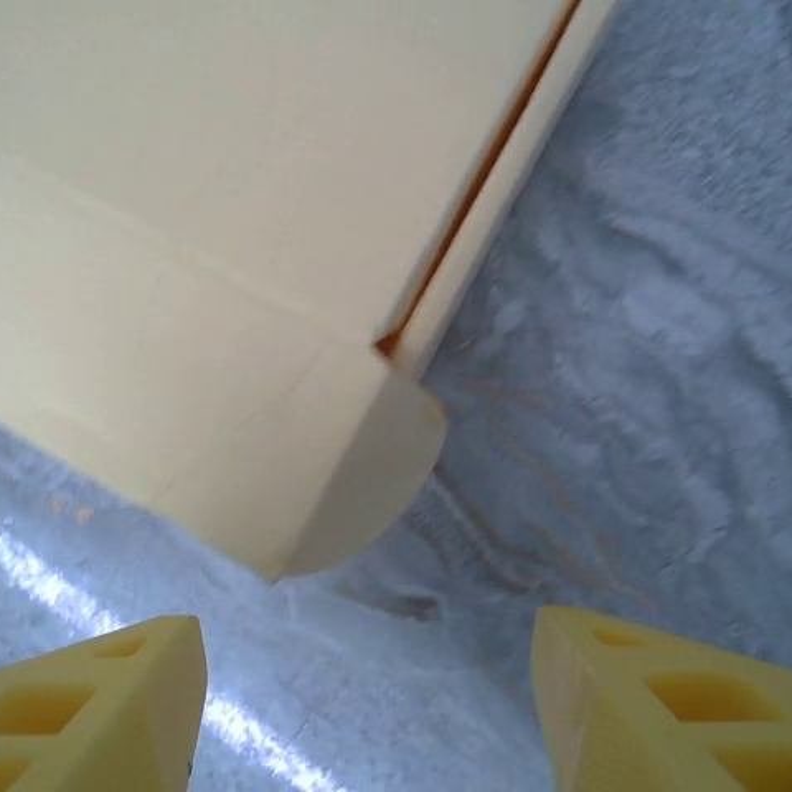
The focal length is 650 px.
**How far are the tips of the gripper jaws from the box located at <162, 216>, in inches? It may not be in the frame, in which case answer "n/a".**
3.0

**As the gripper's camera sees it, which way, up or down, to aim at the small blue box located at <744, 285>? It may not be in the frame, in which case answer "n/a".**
n/a

